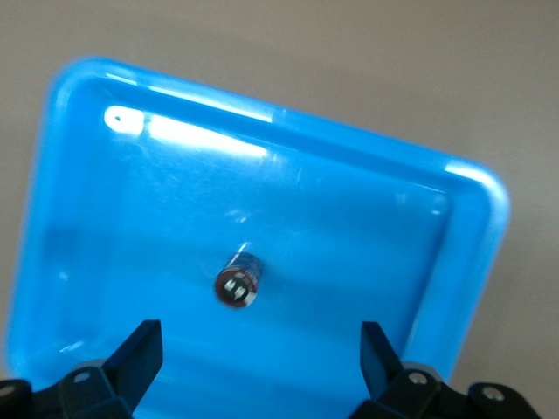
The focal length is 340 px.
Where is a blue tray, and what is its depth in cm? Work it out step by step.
Position in the image: (166, 174)
Endpoints: (28, 212), (466, 331)
Size in the image = √((466 - 28)² + (331 - 212)²) = 454 px
Physical size ≈ 33.2 cm
Depth = focal length × physical size / size in the image = 340 × 33.2 / 454 = 24.9 cm
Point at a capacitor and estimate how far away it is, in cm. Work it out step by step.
Position in the image: (238, 278)
Endpoints: (219, 274), (257, 284)
Size in the image = √((257 - 219)² + (284 - 274)²) = 39 px
Physical size ≈ 2.7 cm
Depth = focal length × physical size / size in the image = 340 × 2.7 / 39 = 23.5 cm
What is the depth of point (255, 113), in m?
0.234
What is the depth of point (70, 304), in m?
0.280
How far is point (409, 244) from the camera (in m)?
0.270
